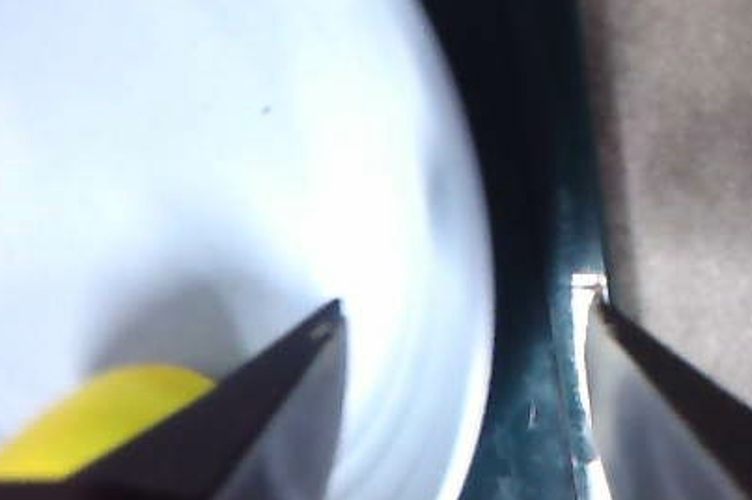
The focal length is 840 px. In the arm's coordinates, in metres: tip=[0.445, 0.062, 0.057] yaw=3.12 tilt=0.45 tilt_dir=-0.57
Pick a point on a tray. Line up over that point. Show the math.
Tray: pixel (506, 86)
Going straight down, the gripper lands at: (543, 294)
Error right in the picture ≈ -0.007 m
Error up in the picture ≈ 0.039 m
Picture right, in the arm's axes = (cos(yaw), sin(yaw)) = (cos(3.12), sin(3.12)) = (-1.000, 0.022)
Picture up, in the arm's axes = (-sin(yaw), cos(yaw)) = (-0.022, -1.000)
Move = error right × picture right + error up × picture up = -0.007 × (-1.000, 0.022) + 0.039 × (-0.022, -1.000) = (0.006, -0.039) m
Target = tip + move = (0.445, 0.062) + (0.006, -0.039) = (0.451, 0.023) m
Distance to move = √(0.006² + (-0.039)²) = 0.039 m
Lined up before moving (within 0.02 m)? 0.039 ≥ 0.02, so no
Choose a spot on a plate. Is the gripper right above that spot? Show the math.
Plate: pixel (97, 86)
Going straight down, the gripper lands at: (543, 294)
Error right in the picture ≈ -0.094 m
Error up in the picture ≈ 0.035 m
Picture right, in the arm's axes = (cos(yaw), sin(yaw)) = (cos(3.12), sin(3.12)) = (-1.000, 0.022)
Picture up, in the arm's axes = (-sin(yaw), cos(yaw)) = (-0.022, -1.000)
Move = error right × picture right + error up × picture up = -0.094 × (-1.000, 0.022) + 0.035 × (-0.022, -1.000) = (0.093, -0.037) m
Target = tip + move = (0.445, 0.062) + (0.093, -0.037) = (0.538, 0.025) m
Distance to move = √(0.093² + (-0.037)²) = 0.100 m
Lined up (within 0.02 m)? 0.100 ≥ 0.02, so no
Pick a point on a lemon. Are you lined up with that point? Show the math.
Lemon: pixel (79, 431)
Going straight down, the gripper lands at: (543, 294)
Error right in the picture ≈ -0.072 m
Error up in the picture ≈ -0.023 m
Picture right, in the arm's axes = (cos(yaw), sin(yaw)) = (cos(3.12), sin(3.12)) = (-1.000, 0.022)
Picture up, in the arm's axes = (-sin(yaw), cos(yaw)) = (-0.022, -1.000)
Move = error right × picture right + error up × picture up = -0.072 × (-1.000, 0.022) + (-0.023) × (-0.022, -1.000) = (0.073, 0.021) m
Target = tip + move = (0.445, 0.062) + (0.073, 0.021) = (0.518, 0.083) m
Distance to move = √(0.073² + 0.021²) = 0.076 m
Lined up (within 0.02 m)? 0.076 ≥ 0.02, so no
